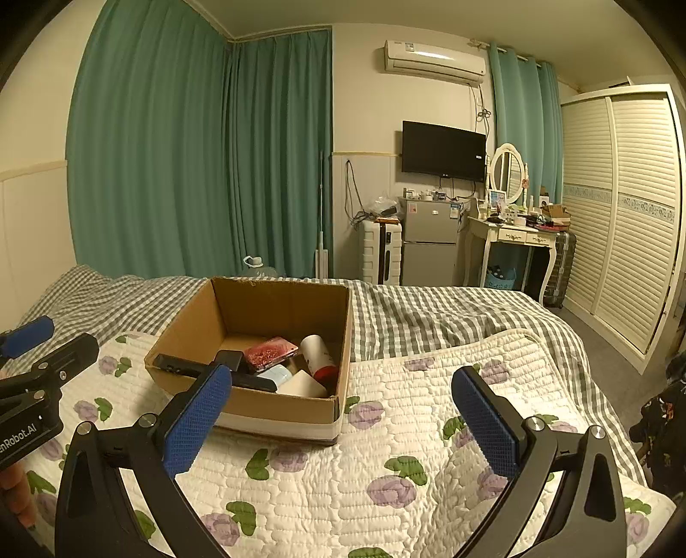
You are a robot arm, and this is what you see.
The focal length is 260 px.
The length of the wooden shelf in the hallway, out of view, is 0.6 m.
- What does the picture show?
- A bedroom seen from behind gripper jaws, with an open cardboard box of small items on a bed.
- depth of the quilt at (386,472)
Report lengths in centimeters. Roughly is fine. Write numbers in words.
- Twenty-three centimetres.
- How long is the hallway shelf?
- The hallway shelf is 0.6 m long.
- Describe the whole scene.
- An open cardboard box holding assorted items sits on a bed, with black and blue gripper jaws in the foreground. Behind the bed are green curtains, a suitcase, a small fridge, a wall-mounted TV and an air conditioner. On the right are a white vanity table with a mirror and a white louvered wardrobe.
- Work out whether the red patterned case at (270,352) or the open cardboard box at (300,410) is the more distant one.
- The red patterned case.
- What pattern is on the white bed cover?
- Purple flowers with green leaves
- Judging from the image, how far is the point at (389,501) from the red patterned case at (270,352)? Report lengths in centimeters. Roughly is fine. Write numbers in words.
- Twenty-six centimetres.
